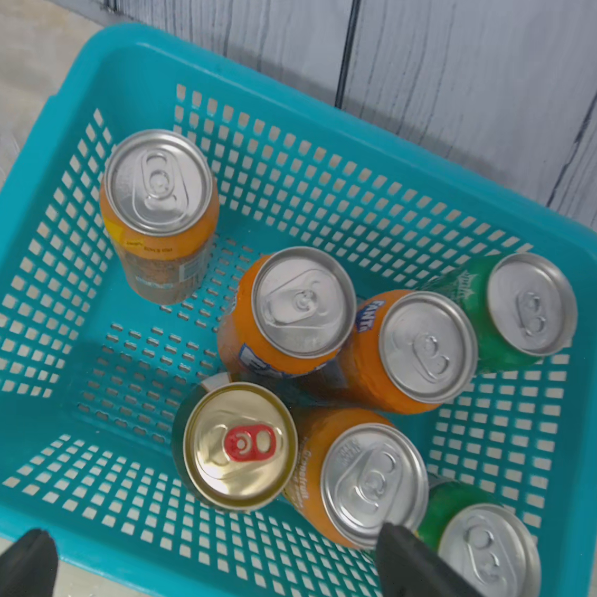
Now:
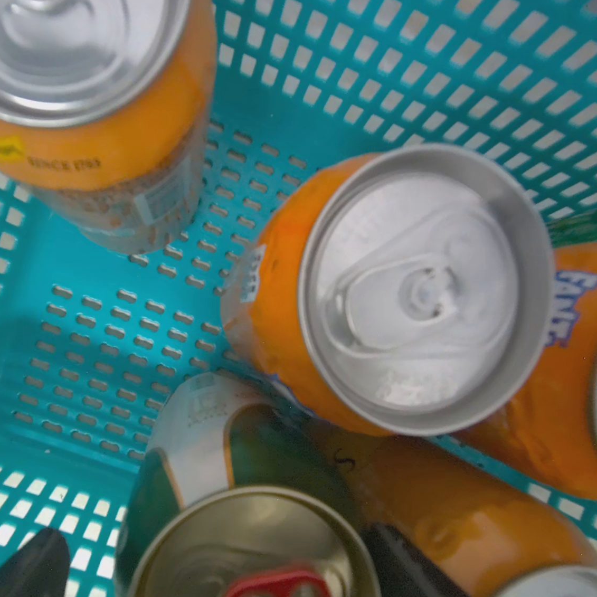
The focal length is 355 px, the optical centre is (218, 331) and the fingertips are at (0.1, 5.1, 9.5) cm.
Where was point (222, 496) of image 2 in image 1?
[224, 386]
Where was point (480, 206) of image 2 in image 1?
[325, 269]
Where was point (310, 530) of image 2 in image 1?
[262, 405]
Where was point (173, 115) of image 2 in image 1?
[200, 234]
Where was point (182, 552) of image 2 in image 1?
[206, 410]
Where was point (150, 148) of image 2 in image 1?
[191, 245]
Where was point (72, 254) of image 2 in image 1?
[125, 304]
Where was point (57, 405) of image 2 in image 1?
[106, 400]
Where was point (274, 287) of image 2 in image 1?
[245, 301]
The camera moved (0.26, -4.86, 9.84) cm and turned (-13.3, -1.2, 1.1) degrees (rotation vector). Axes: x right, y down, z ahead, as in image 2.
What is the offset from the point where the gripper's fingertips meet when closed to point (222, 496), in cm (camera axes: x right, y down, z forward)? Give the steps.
Same point in image 1: (224, 386)
Lens distortion: small
Without the rotation = (224, 386) rotated by (13.3, 1.2, -1.1) degrees = (232, 303)
Shift in y = 303 − 496 = -193 px
Pixels from centre = 303 − 331 = -28 px
Depth = (focal length × move down − pixels from centre × move ahead) / shift = (355 × (-4.86) − (-28) × 9.84) / (-193) = (-1725.3 − (-275.52)) / (-193) = -1449.78 / (-193) = 7.5 cm
Right of the camera ≈ 0.1 cm
Down from the camera ≈ 3.3 cm
From the fingertips = (right, down, depth) − fingertips = (0.1, 3.3, 7.5) − (0.1, 5.1, 9.5) = (0.0, -1.8, -2.0) cm
Is that point where the fingertips would close? no
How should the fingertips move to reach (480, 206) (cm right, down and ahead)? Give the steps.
Same point in image 1: (325, 269)
Lens distortion: small
Without the rotation = (325, 269) rotated by (13.3, 1.2, -1.1) degrees = (339, 176)
Shift in x = 339 − 480 = -141 px
Pixels from centre = 339 − 218 = 121 px
Depth = (focal length × move right − pixels from centre × move ahead) / shift = (355 × 0.26 − 121 × 9.84) / (-141) = (92.3 − 1190.64) / (-141) = -1098.34 / (-141) = 7.8 cm
Right of the camera ≈ 5.8 cm
Down from the camera ≈ -2.6 cm
From the fingertips = (right, down, depth) − fingertips = (5.8, -2.6, 7.8) − (0.1, 5.1, 9.5) = (5.7, -7.7, -1.7) cm
Is that point where the fingertips would close? no
